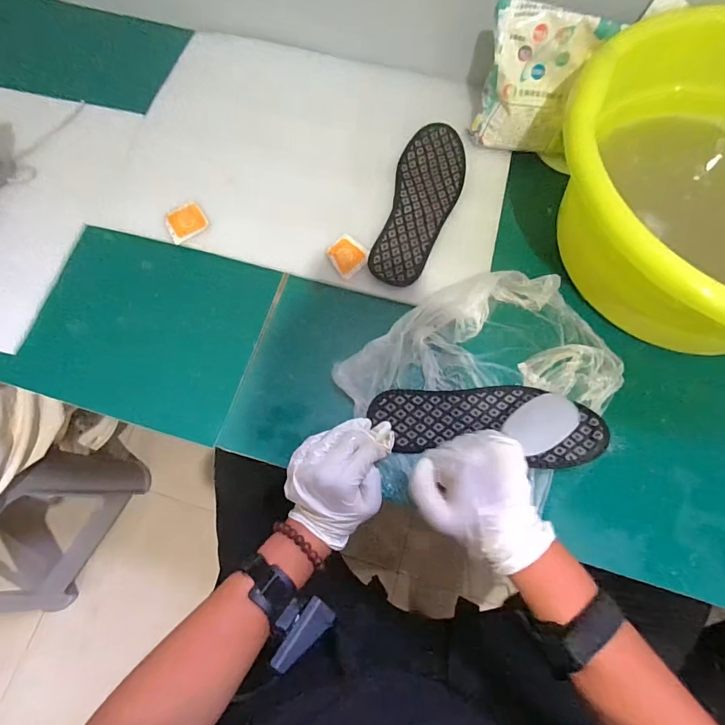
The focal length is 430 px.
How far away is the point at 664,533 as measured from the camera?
443mm

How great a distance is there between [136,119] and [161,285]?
27.3 centimetres

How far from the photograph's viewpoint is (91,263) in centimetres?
52.6

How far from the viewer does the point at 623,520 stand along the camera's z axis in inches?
17.54

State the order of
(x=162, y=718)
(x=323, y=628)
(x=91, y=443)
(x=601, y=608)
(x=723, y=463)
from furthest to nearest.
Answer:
(x=91, y=443)
(x=723, y=463)
(x=323, y=628)
(x=601, y=608)
(x=162, y=718)

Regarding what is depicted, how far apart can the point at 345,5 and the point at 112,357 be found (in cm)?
62.8

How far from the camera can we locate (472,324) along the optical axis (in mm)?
503

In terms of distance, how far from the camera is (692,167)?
50.1cm

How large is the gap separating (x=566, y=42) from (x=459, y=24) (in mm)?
214

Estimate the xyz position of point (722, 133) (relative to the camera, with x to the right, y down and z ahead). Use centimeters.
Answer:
(43.6, -27.8, 51.9)

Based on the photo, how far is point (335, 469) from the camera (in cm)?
41.3

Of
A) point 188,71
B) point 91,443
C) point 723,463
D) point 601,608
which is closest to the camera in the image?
point 601,608

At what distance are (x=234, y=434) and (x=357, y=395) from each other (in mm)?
139

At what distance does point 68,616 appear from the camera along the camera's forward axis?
3.450 feet

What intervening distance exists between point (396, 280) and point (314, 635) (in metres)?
0.384

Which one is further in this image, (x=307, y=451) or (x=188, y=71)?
(x=188, y=71)

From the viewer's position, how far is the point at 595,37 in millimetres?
473

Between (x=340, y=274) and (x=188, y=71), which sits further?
(x=188, y=71)

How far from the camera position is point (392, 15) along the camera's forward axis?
64.7 centimetres

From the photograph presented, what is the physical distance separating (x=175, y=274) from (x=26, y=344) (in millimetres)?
184

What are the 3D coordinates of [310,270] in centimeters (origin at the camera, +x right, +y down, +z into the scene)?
(-6.5, -11.3, 52.6)

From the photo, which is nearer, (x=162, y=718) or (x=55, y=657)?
(x=162, y=718)

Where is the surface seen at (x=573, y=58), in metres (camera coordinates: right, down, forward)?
(0.241, -0.348, 0.489)
